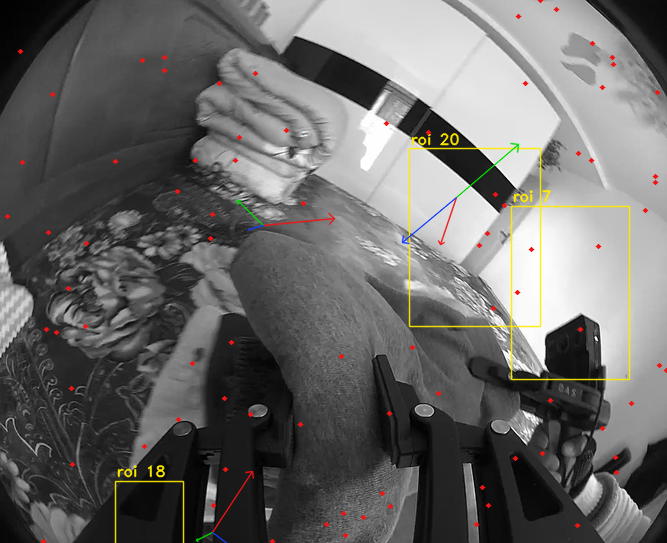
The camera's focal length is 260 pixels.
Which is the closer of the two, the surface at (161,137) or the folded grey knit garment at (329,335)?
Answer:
The folded grey knit garment at (329,335).
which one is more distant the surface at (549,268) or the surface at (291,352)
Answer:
The surface at (549,268).
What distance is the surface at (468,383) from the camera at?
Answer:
Approx. 18.8 centimetres.
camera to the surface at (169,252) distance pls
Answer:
Approx. 41.5 centimetres.
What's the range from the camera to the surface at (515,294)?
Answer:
Approx. 245.9 centimetres.
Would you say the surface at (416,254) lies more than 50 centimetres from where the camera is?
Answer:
Yes.
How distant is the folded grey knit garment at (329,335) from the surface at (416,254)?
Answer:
Approx. 117.4 centimetres.
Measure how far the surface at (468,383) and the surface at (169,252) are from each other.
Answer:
Approx. 52.2 centimetres.
